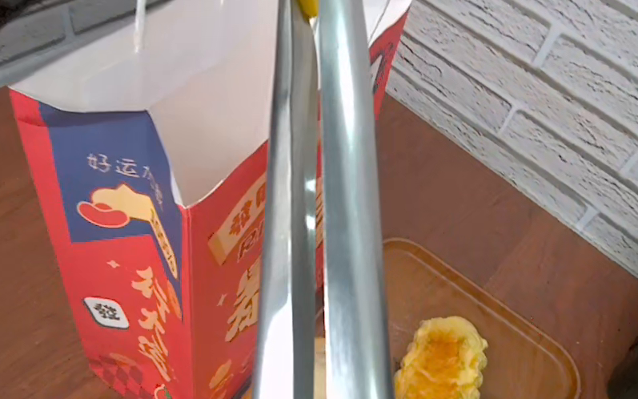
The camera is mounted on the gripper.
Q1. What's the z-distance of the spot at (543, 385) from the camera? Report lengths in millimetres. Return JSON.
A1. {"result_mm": 476}

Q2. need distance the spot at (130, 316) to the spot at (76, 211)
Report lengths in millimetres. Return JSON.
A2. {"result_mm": 77}

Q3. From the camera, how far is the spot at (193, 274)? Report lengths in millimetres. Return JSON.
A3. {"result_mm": 249}

